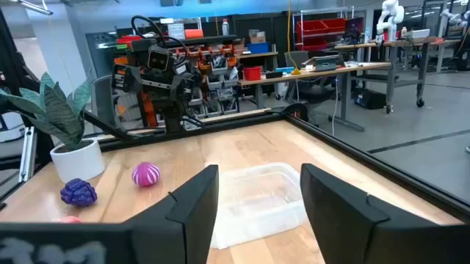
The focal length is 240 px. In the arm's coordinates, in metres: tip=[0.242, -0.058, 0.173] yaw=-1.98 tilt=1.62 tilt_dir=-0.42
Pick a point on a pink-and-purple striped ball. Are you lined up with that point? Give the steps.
Pink-and-purple striped ball: at (145, 172)
Spot straight below the gripper: below the picture
Gap right in the picture ≈ -0.208 m
Gap up in the picture ≈ 0.329 m
Picture right, in the arm's axes = (cos(yaw), sin(yaw)) = (cos(-1.98), sin(-1.98)) = (-0.398, -0.917)
Picture up, in the arm's axes = (-sin(yaw), cos(yaw)) = (0.917, -0.398)
Move = gap right × picture right + gap up × picture up = -0.208 × (-0.398, -0.917) + 0.329 × (0.917, -0.398) = (0.384, 0.060) m
New position = tip + move = (0.242, -0.058) + (0.384, 0.060) = (0.626, 0.002) m
Distance to move = √(0.384² + 0.060²) = 0.389 m
Lined up (within 0.02 m)? 0.389 ≥ 0.02, so no
